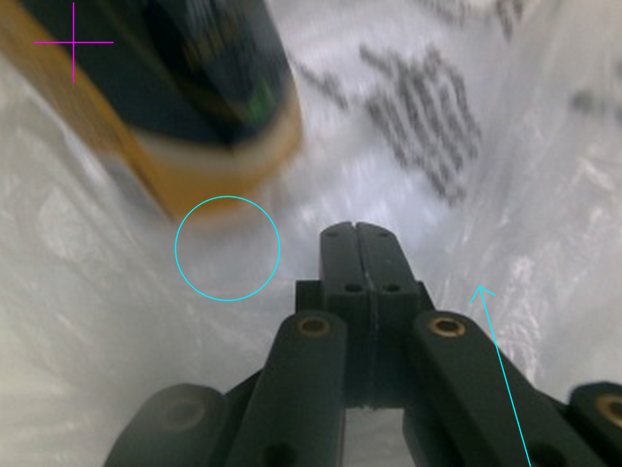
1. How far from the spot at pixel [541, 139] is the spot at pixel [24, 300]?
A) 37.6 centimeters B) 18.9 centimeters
B)
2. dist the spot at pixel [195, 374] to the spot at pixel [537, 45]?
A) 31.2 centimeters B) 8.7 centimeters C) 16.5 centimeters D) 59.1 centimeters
C)
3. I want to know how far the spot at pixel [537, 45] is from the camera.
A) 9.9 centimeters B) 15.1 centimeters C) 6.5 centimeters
B)
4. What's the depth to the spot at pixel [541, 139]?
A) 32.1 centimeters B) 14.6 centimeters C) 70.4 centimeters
B)
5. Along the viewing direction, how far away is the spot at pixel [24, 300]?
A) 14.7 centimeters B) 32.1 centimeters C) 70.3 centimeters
A)
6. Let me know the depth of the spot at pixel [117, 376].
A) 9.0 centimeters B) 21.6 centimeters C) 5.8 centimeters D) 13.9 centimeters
D)
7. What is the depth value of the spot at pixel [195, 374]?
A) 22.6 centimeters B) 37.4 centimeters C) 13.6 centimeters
C)
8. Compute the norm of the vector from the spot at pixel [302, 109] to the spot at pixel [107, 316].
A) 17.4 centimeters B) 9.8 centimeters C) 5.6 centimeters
B)
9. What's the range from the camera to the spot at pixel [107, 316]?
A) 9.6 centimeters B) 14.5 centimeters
B)
